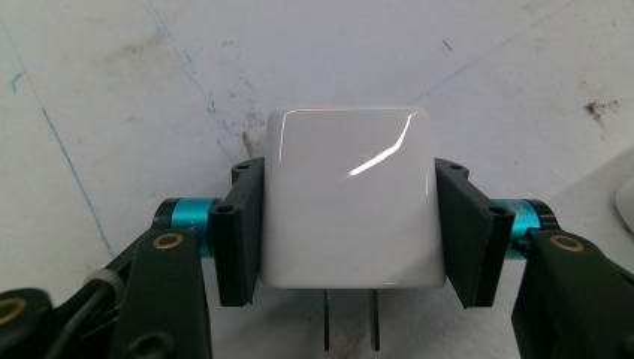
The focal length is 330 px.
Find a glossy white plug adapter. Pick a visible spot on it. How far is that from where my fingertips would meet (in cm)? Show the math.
Where the fingertips would meet: pixel (344, 201), depth ~ 11.4 cm
Glossy white plug adapter: pixel (350, 232), depth ~ 7.4 cm
Ahead = object depth - fingertip depth = 7.4 - 11.4 = -4.0 cm
Right of the fingertips ~ -0.2 cm
Down from the fingertips ~ 0.5 cm
Total distance = sqrt(ahead**2 + right**2 + down**2) = sqrt((-4.0)**2 + (-0.2)**2 + 0.5**2) = 4.0 cm
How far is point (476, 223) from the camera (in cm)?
6.4
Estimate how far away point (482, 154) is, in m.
0.115
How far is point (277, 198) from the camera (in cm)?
7.7
